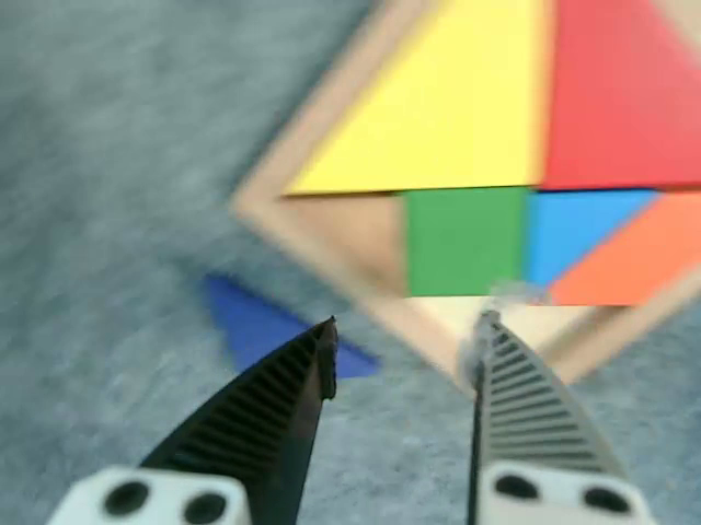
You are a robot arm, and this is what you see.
[request] So how far away from us is the dark blue triangle at (254, 327) in this picture?
[reply] 164 millimeters
[request] I want to know how far the spot at (154, 173) is from the camera.
[reply] 152 millimeters
[request] Estimate depth: the spot at (21, 115).
[reply] 146 millimeters
[request] For this image, is the spot at (133, 246) less than 400 millimeters away from the camera? True or false?
[reply] True
